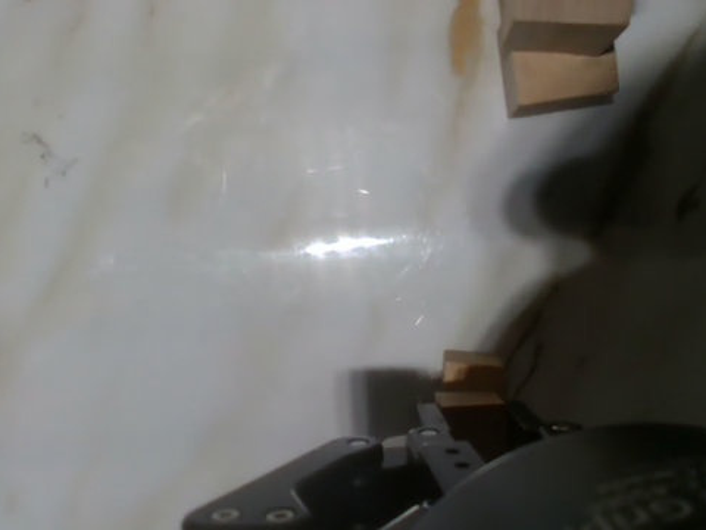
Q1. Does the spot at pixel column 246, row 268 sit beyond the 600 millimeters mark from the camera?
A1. no

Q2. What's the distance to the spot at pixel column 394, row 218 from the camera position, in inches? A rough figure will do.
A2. 9

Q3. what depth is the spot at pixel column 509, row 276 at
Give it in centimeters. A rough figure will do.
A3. 23

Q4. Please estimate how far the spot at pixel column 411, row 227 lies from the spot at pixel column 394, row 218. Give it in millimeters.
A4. 7

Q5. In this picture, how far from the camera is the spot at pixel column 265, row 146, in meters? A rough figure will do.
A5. 0.24

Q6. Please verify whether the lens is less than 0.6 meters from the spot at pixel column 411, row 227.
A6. yes

